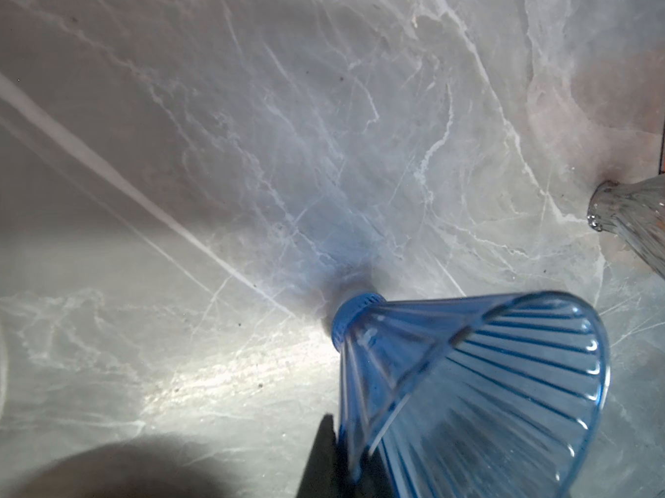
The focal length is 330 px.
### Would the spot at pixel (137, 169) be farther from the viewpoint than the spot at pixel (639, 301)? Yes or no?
No

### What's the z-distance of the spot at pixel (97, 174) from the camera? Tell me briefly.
4.2in or so.

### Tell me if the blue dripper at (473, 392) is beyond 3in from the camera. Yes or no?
Yes

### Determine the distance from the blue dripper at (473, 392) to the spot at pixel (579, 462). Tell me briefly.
1.5in or so.

